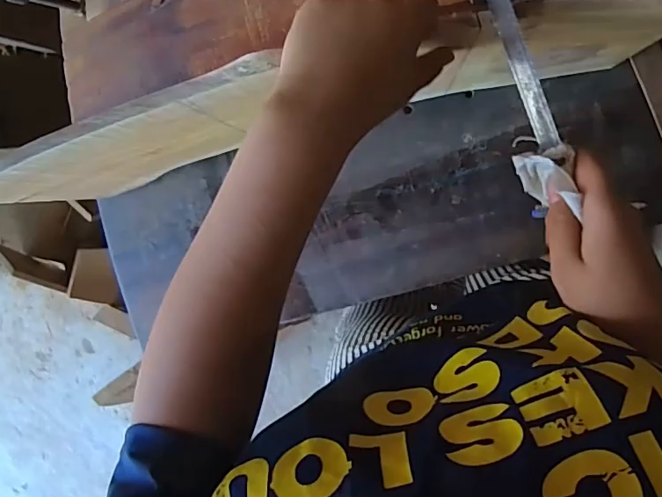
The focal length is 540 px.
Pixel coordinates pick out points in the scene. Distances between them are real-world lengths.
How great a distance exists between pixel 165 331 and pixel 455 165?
388mm

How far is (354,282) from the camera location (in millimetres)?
614

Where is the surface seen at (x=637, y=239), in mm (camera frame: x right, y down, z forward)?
(182, -5, 287)

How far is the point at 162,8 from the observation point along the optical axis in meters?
0.598

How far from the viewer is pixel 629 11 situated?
31.3cm

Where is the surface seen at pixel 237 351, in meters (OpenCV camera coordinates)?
(-0.054, 0.056, 0.294)

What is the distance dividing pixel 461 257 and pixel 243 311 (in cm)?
35.8

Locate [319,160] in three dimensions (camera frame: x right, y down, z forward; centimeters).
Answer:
(-0.7, -4.5, 28.0)

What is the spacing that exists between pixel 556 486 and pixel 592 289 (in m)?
0.135

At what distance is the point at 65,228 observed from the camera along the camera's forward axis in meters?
0.998

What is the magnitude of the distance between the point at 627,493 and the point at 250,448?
18.3 centimetres

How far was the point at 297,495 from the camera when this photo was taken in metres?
0.217

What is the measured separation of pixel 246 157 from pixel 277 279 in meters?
0.068

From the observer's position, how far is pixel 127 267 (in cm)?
68.1

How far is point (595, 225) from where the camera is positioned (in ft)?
0.928

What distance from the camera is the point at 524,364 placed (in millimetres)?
249

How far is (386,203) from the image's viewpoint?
1.958 feet
